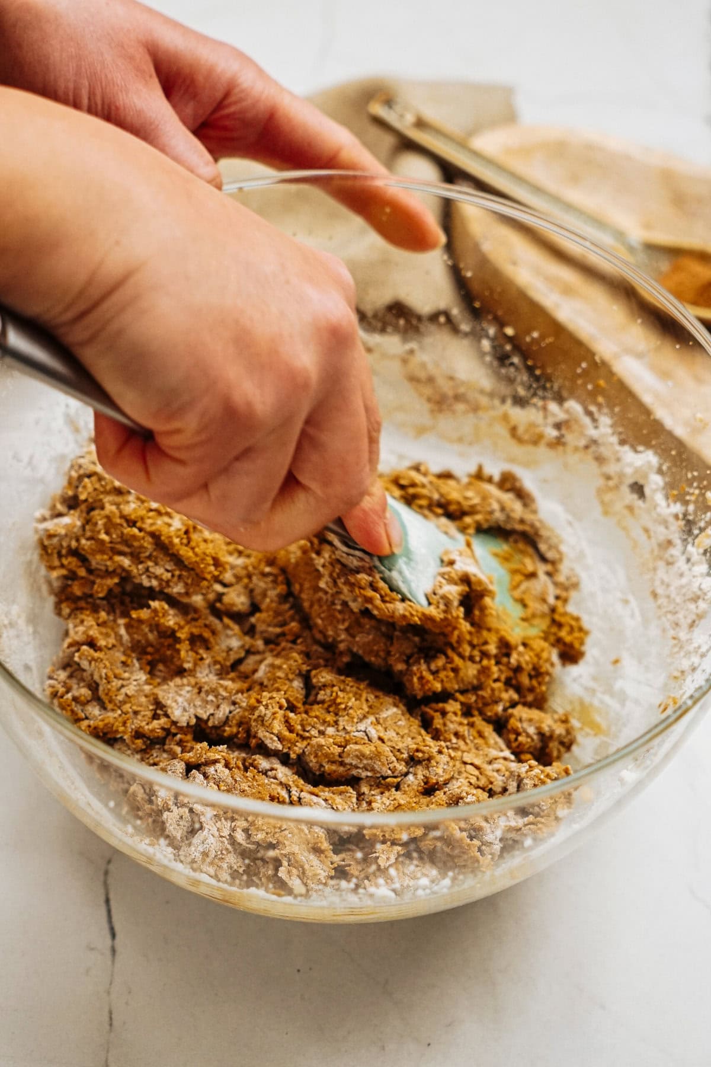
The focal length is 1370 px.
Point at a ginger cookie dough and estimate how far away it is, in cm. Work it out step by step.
Position in the image: (310, 650)
Edge pixels: (58, 612), (579, 658)
Size in the image = √((579 - 58)² + (658 - 612)²) = 523 px
Physical size ≈ 16.7 cm
Depth = focal length × physical size / size in the image = 1370 × 16.7 / 523 = 43.7 cm
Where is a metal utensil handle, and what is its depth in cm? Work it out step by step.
Position in the image: (487, 169)
Edge pixels: (370, 102), (632, 250)
Size in the image = √((632 - 370)² + (250 - 102)²) = 301 px
Physical size ≈ 13.0 cm
Depth = focal length × physical size / size in the image = 1370 × 13.0 / 301 = 59.2 cm
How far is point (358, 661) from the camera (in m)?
0.44
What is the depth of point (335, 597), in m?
0.44
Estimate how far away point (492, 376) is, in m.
0.53
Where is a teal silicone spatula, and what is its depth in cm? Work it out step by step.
Position in the image: (429, 561)
Edge pixels: (330, 523), (540, 628)
Size in the image = √((540 - 330)² + (628 - 523)²) = 235 px
Physical size ≈ 7.7 cm
Depth = focal length × physical size / size in the image = 1370 × 7.7 / 235 = 44.9 cm
